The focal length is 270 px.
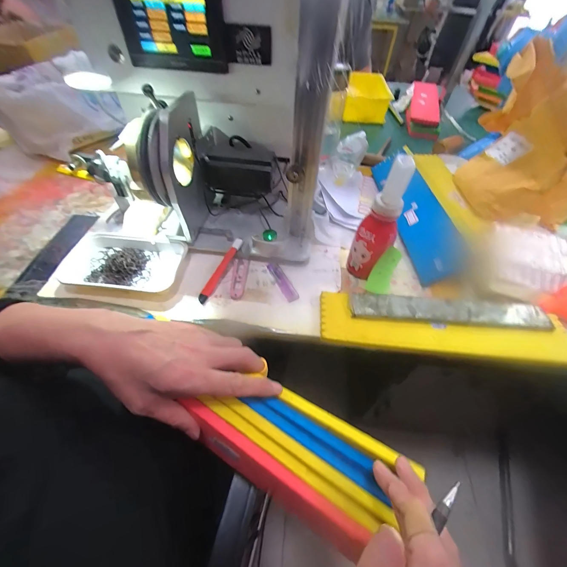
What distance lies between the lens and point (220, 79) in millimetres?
392

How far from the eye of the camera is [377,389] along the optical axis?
672 mm

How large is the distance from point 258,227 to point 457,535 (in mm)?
1074

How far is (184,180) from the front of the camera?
0.405 metres

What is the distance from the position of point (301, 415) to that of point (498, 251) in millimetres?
375

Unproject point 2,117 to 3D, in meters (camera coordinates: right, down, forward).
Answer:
(-0.637, -0.376, 0.622)

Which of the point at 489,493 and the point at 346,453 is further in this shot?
the point at 489,493

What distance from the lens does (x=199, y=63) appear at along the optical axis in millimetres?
375

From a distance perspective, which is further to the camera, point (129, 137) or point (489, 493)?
point (489, 493)

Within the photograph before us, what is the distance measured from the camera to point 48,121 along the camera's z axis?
591 mm

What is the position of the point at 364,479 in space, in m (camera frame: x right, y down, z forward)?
(0.080, 0.193, 0.270)

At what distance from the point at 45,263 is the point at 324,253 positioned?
18.14 inches

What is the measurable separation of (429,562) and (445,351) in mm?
235

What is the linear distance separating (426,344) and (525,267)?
0.679 feet

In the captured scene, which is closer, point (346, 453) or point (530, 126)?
point (346, 453)

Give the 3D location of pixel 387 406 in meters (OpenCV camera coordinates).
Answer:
(0.290, 0.344, 0.765)

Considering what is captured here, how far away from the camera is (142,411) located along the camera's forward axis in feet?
0.859

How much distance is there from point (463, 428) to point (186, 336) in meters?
0.992

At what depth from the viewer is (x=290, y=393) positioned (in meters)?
0.303

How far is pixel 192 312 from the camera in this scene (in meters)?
0.402

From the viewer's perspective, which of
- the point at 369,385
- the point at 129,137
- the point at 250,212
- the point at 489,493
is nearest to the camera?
the point at 129,137

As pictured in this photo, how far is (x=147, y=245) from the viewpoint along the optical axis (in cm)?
46.0

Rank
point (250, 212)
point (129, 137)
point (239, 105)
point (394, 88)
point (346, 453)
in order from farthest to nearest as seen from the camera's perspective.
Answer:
point (394, 88) → point (250, 212) → point (239, 105) → point (129, 137) → point (346, 453)
